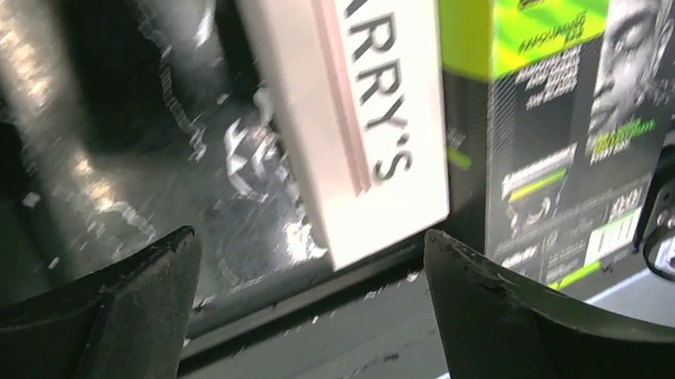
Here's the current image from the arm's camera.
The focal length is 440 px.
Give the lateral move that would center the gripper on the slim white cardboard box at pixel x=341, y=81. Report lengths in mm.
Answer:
9 millimeters right
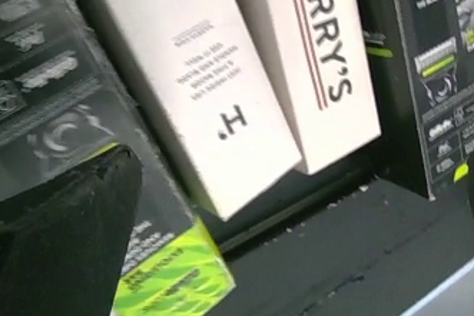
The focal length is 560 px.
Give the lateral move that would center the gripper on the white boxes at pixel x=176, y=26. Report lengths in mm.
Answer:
61 millimeters left
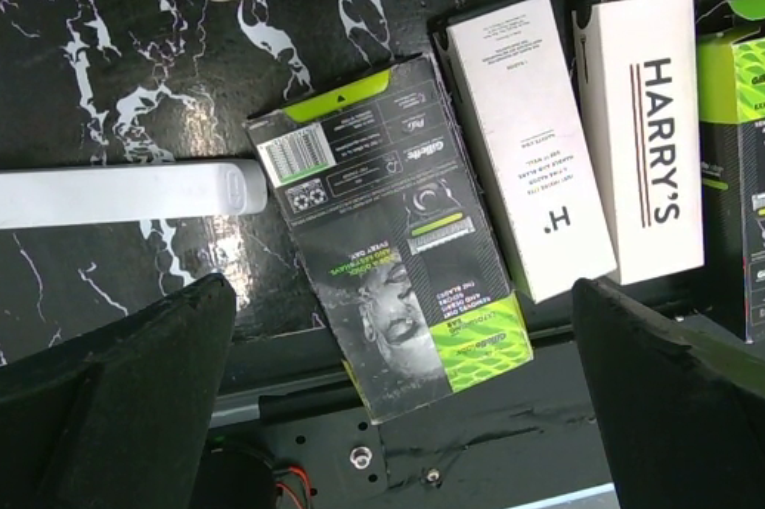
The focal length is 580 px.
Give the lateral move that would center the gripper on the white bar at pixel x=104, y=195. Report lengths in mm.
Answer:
163 millimeters left
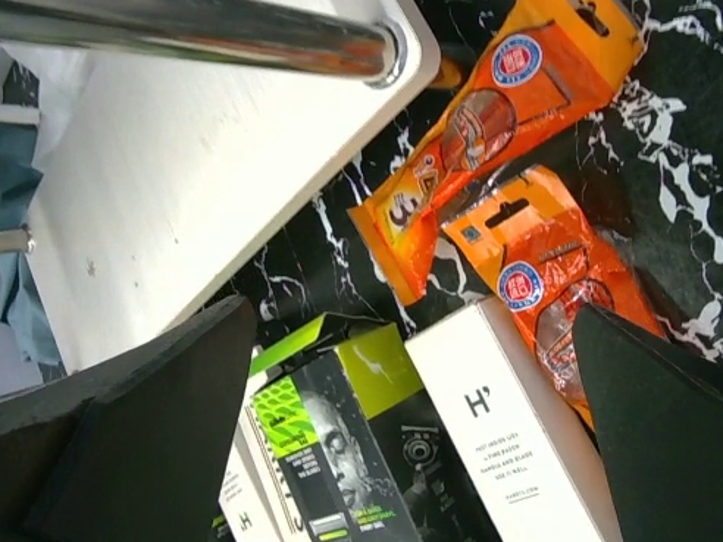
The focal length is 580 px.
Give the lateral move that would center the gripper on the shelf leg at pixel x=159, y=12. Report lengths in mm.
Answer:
72 millimeters left
